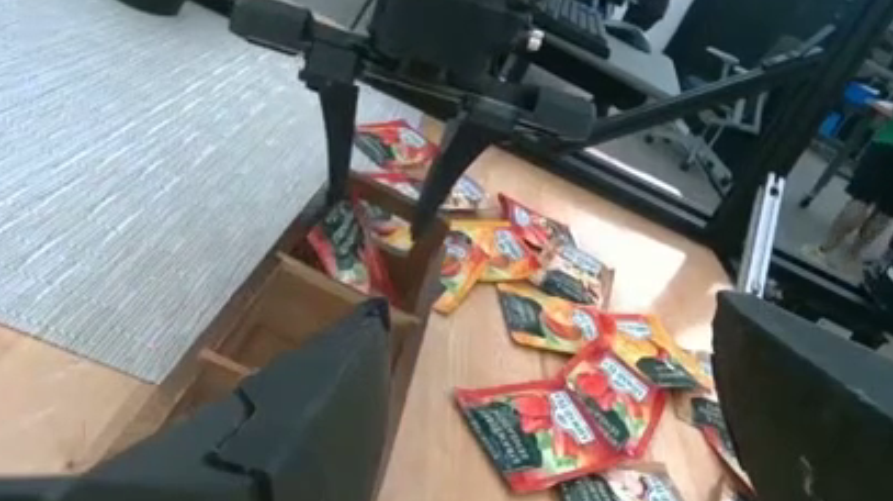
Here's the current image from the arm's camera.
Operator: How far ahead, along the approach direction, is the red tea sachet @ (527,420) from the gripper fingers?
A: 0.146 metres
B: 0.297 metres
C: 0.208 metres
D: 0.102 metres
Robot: C
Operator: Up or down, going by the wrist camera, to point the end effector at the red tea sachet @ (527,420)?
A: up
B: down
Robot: B
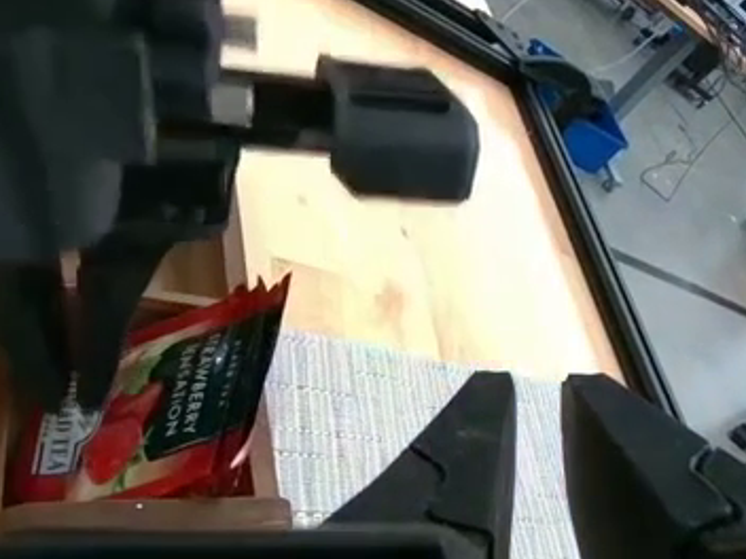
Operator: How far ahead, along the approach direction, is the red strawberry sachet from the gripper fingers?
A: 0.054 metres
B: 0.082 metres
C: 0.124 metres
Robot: A
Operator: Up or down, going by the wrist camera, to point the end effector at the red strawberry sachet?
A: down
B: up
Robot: A
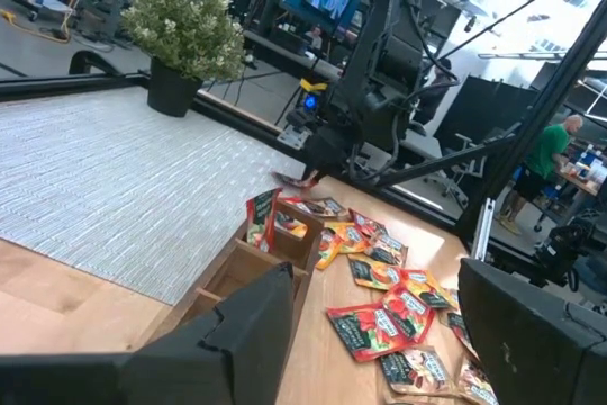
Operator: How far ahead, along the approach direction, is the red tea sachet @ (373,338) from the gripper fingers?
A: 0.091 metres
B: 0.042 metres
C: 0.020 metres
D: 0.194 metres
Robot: D
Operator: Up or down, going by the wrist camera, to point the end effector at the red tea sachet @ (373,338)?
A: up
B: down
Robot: B
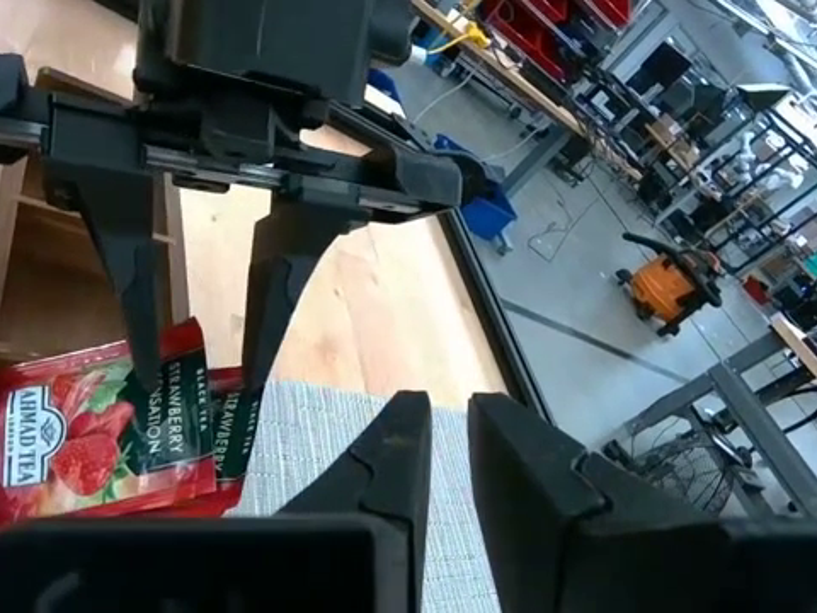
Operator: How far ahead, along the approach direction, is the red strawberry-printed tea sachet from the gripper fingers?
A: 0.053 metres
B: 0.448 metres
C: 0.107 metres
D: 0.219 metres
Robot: A
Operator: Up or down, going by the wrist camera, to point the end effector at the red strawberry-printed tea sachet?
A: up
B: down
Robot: B
